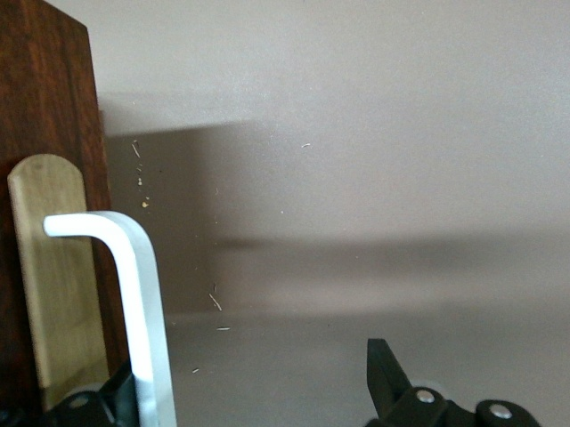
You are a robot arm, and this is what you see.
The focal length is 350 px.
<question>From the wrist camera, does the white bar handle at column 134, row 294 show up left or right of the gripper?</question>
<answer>Left</answer>
